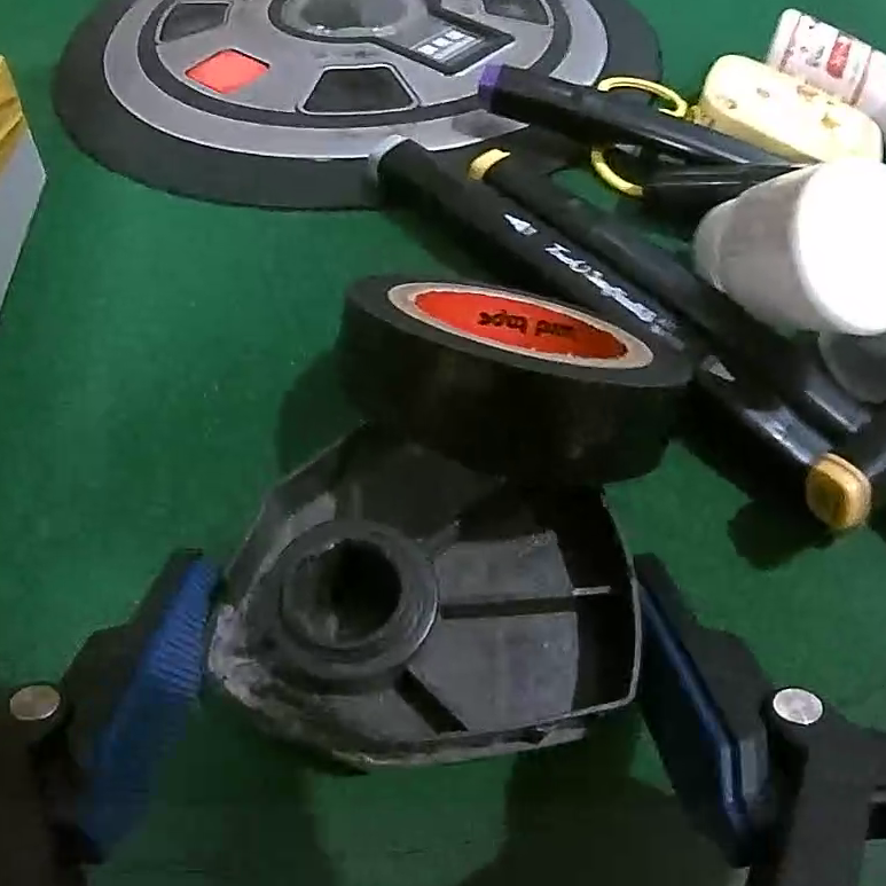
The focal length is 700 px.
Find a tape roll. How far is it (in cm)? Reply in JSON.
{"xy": [516, 384], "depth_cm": 9.7}
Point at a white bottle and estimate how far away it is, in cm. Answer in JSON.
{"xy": [809, 47], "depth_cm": 20.5}
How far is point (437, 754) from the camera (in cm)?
8.8
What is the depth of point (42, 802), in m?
0.055
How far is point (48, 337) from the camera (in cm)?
15.4
